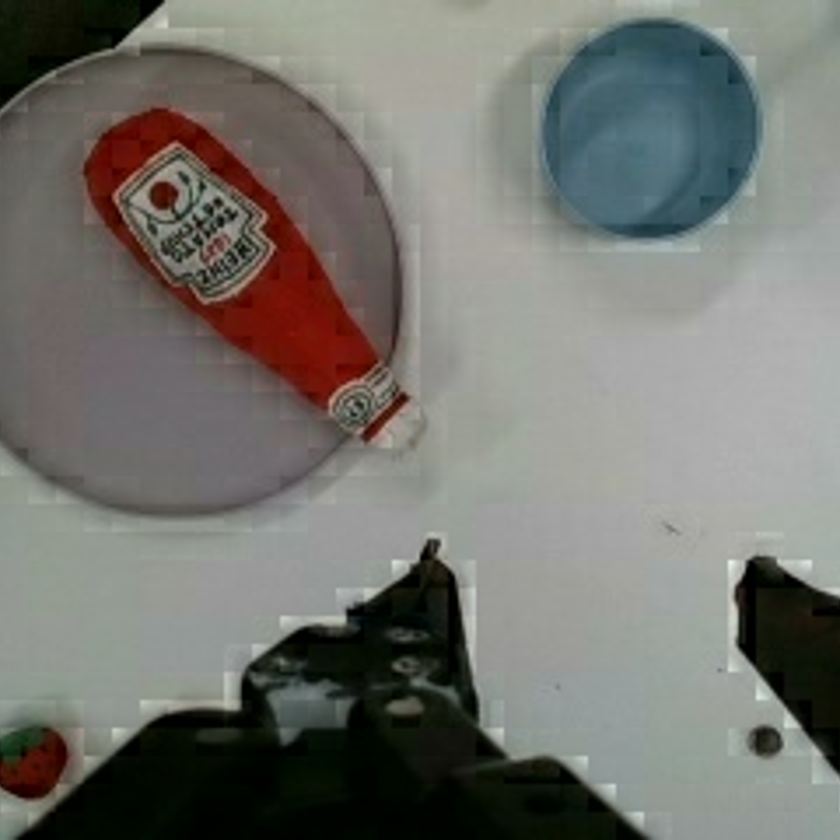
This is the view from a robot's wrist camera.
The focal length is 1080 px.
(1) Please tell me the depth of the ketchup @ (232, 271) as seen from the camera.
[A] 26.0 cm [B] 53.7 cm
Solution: B
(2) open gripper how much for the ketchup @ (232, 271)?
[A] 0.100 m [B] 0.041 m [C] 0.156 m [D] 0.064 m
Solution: D
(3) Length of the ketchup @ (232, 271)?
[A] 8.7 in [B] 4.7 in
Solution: A
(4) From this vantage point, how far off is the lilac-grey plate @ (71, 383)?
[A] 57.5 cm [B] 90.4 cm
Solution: A
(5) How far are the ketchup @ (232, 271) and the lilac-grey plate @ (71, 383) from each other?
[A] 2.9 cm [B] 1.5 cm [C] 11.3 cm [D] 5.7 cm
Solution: C
